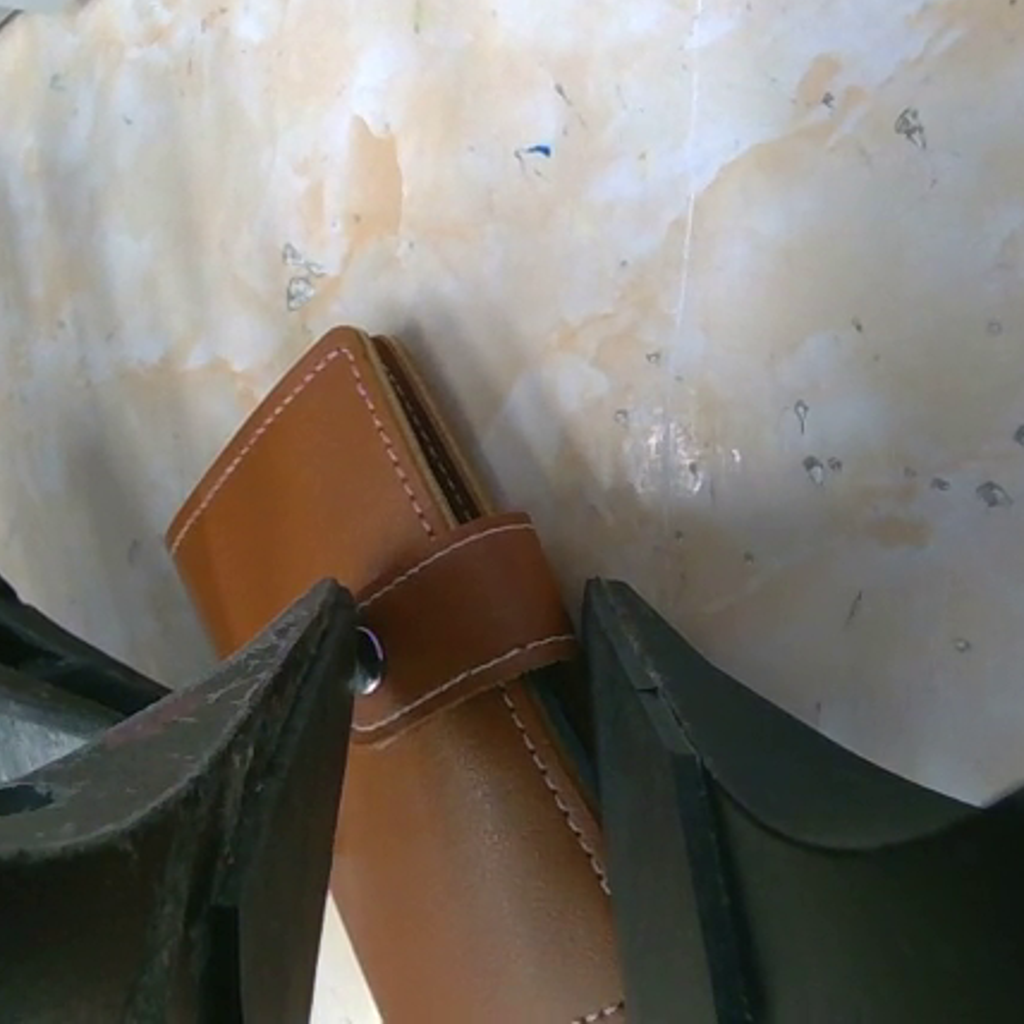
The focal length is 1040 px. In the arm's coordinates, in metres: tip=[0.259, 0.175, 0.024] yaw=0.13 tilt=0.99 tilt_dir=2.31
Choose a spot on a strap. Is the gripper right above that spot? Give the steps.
Strap: pixel (462, 616)
Spot straight below the gripper: (475, 598)
Offset right in the picture: about 0.002 m
Offset up in the picture: about 0.000 m
Picture right, in the arm's axes = (cos(yaw), sin(yaw)) = (cos(0.13), sin(0.13)) = (0.992, 0.130)
Picture up, in the arm's axes = (-sin(yaw), cos(yaw)) = (-0.130, 0.992)
Move = offset right * picture right + offset up * picture up = 0.002 * (0.992, 0.130) + 0.000 * (-0.130, 0.992) = (0.002, 0.000) m
Target = tip + move = (0.259, 0.175) + (0.002, 0.000) = (0.261, 0.175) m
Distance to move = sqrt(0.002^2 + 0.000^2) = 0.002 m
Lined up (within 0.02 m)? 0.002 < 0.02, so yes
